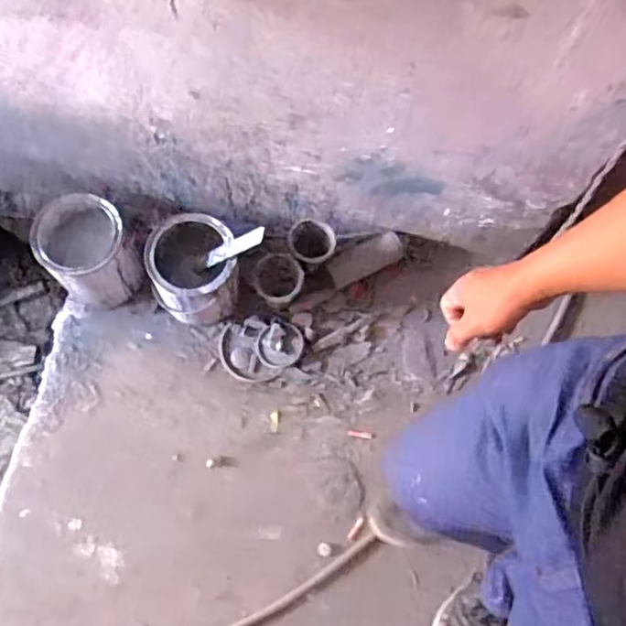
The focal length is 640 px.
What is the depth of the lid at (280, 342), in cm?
131.3
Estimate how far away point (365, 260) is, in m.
1.315
